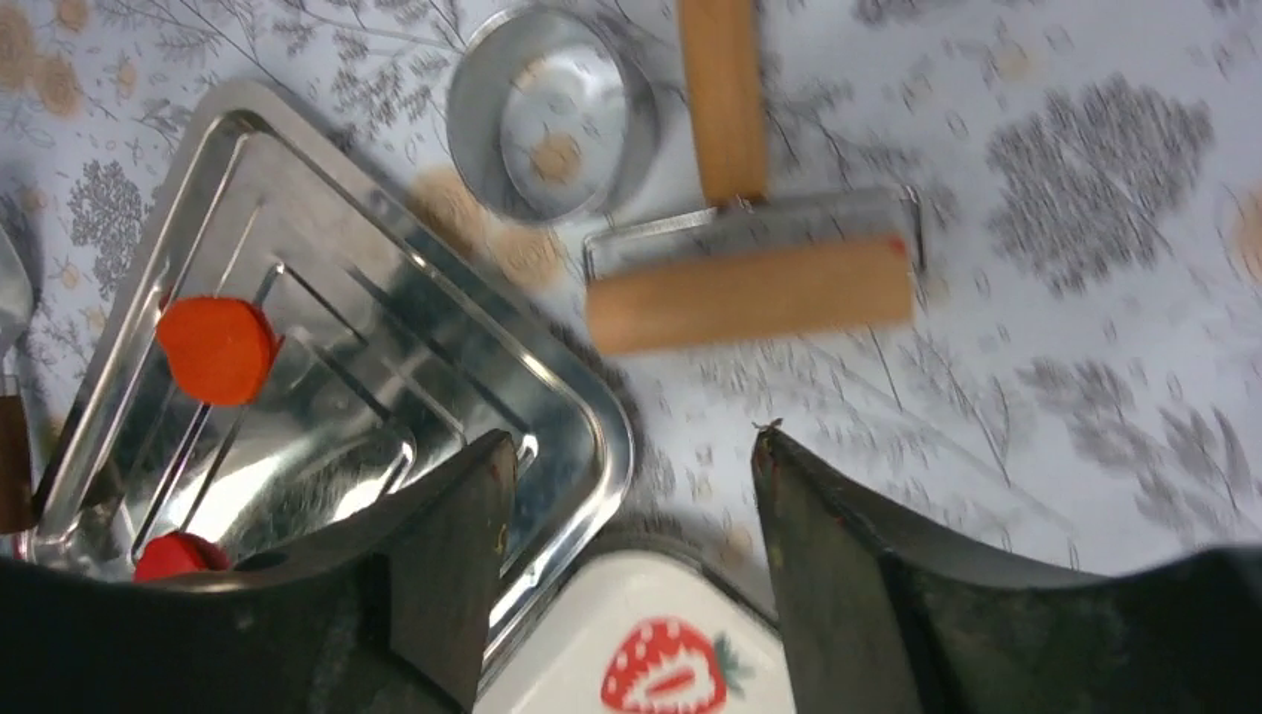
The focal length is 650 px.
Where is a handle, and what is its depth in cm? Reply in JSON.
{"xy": [734, 43], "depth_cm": 20.1}
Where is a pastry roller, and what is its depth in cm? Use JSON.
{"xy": [755, 268], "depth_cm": 20.8}
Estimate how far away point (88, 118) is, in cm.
32.6
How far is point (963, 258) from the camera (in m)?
0.210
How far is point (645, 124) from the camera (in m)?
0.223
